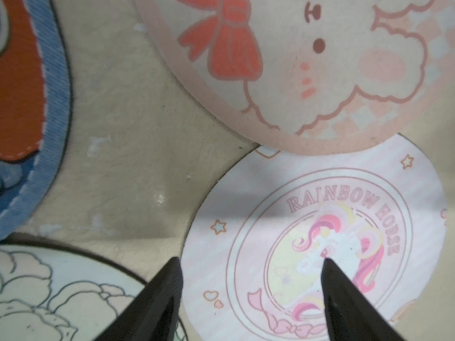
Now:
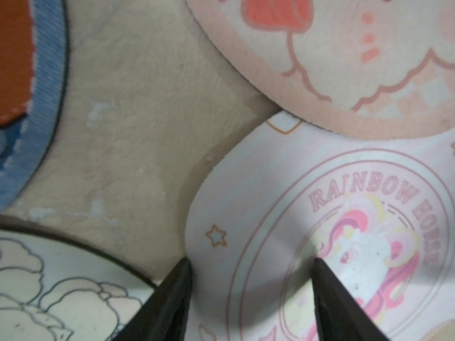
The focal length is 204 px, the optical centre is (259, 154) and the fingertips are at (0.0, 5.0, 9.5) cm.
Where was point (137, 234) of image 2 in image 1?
[131, 241]
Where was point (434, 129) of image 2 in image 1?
[364, 144]
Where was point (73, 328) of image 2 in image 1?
[77, 325]
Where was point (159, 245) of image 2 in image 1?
[150, 249]
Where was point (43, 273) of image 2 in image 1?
[51, 279]
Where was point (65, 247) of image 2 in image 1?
[70, 256]
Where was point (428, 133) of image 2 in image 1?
[360, 148]
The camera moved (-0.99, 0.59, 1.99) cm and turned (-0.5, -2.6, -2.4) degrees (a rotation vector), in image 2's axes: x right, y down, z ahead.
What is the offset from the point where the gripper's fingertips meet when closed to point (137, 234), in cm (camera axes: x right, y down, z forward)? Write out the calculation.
Same point in image 1: (131, 241)
Lens distortion: small
Without the rotation = (131, 241) rotated by (0.5, 2.6, 2.4) degrees = (141, 232)
Disparity in x = 141 - 137 = 4 px, too small to triangulate
Depth: about 8.1 cm
Right of the camera: about -4.9 cm
Down from the camera: about 3.0 cm
Offset = (right, down, depth) - fingertips = (-4.9, 3.0, 8.1) - (0.0, 5.0, 9.5) = (-4.9, -2.0, -1.4) cm
Would closing now pinch that exact spot? no
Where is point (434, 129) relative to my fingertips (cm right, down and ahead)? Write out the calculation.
Same point in image 1: (364, 144)
Lens distortion: small
Without the rotation = (364, 144) rotated by (0.5, 2.6, 2.4) degrees = (376, 147)
Disparity in x = 376 - 434 = -58 px
Pixels from centre = 376 - 259 = 117 px
Depth = (focal length * move right - pixels from centre * move ahead) / disparity = (204 * (-0.99) - 117 * 1.99) / (-58) = (-201.96 - 232.83) / (-58) = -434.79 / (-58) = 7.5 cm
Right of the camera = (x - centre x) * depth / focal length = (434 - 259) * 7.5 / 204 = 6.4 cm
Down from the camera = (y - centre y) * depth / focal length = (129 - 154) * 7.5 / 204 = -0.9 cm
Offset = (right, down, depth) - fingertips = (6.4, -0.9, 7.5) - (0.0, 5.0, 9.5) = (6.4, -5.9, -2.0) cm
Would closing now pinch that exact spot? no
